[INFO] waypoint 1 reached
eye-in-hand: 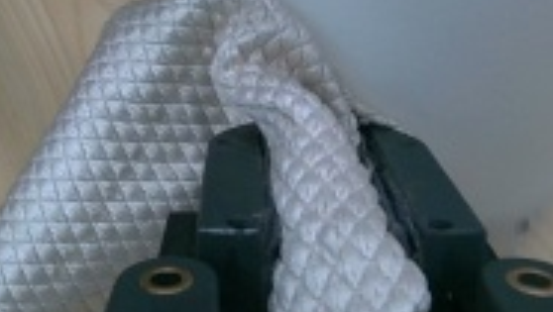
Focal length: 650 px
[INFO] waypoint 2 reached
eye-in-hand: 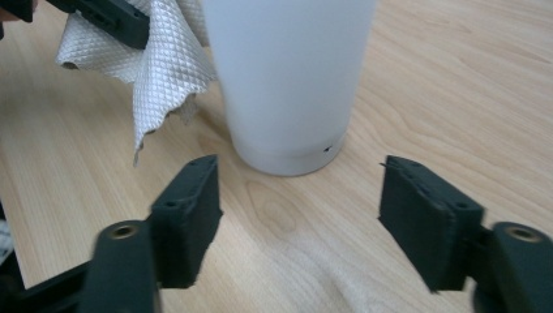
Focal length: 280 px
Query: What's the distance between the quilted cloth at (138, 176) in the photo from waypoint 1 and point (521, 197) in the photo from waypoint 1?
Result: around 9.2 cm
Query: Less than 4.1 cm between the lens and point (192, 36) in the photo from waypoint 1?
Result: no
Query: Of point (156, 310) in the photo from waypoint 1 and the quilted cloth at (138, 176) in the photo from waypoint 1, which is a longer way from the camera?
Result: the quilted cloth at (138, 176) in the photo from waypoint 1
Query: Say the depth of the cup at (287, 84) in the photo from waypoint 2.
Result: around 13.0 cm
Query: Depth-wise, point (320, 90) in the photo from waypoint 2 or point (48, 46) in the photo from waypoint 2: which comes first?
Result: point (320, 90) in the photo from waypoint 2
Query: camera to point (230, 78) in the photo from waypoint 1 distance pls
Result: around 9.3 cm
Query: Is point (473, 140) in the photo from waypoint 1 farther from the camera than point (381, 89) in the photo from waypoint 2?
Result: no
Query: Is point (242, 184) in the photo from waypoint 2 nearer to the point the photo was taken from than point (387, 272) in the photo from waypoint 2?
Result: no
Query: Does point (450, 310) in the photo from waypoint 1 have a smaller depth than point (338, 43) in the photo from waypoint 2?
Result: yes
